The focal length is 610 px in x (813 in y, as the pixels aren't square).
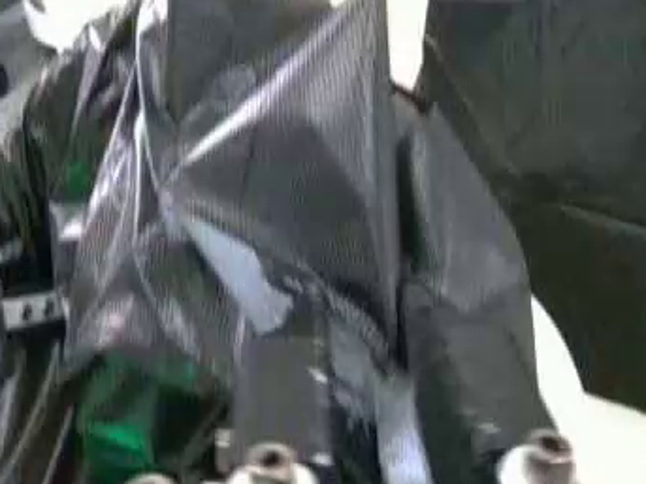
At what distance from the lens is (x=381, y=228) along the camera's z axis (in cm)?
12.8

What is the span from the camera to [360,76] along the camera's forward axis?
13.1 cm

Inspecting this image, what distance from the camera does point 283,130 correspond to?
0.433 feet

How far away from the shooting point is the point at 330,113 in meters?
0.130

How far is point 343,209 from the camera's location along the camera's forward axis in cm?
12.9

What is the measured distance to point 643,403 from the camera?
1.385 ft

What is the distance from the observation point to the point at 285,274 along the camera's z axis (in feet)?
0.437
